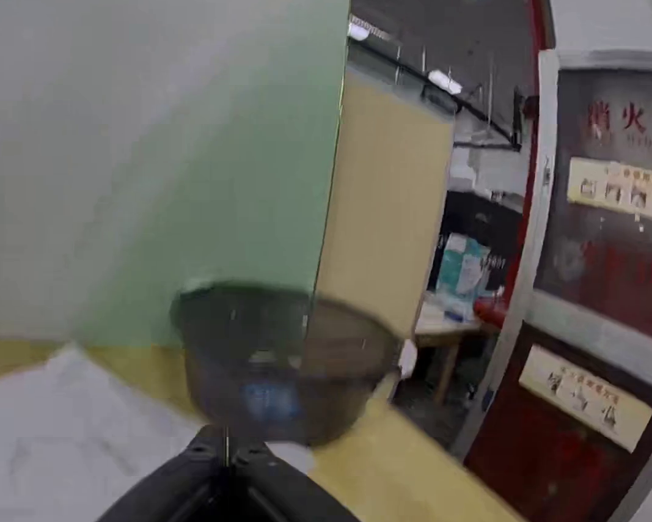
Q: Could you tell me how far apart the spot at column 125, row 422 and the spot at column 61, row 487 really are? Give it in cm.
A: 14.9 cm
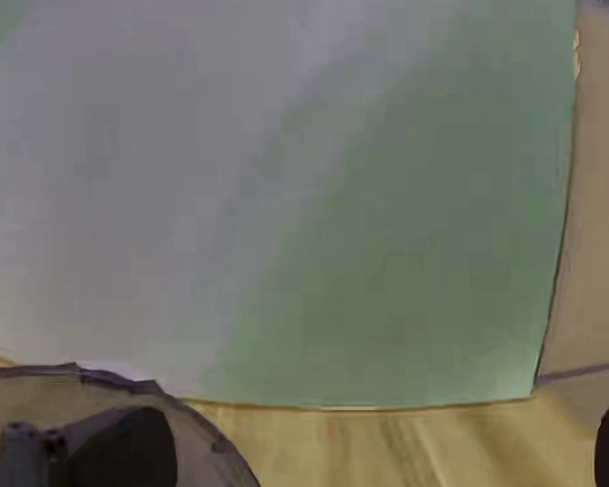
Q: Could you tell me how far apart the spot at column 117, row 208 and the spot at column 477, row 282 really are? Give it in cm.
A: 49.1 cm
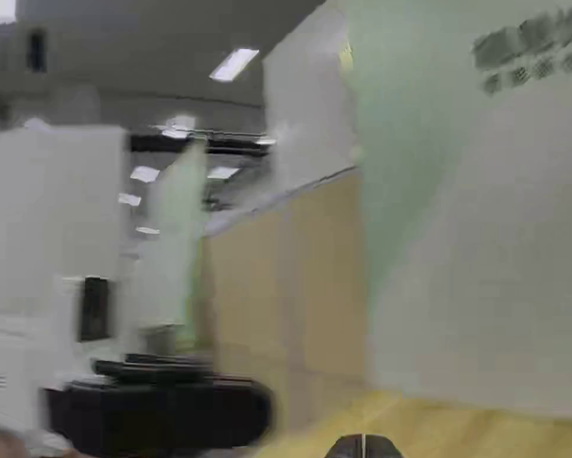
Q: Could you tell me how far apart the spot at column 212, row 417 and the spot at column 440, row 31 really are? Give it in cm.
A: 93.4 cm
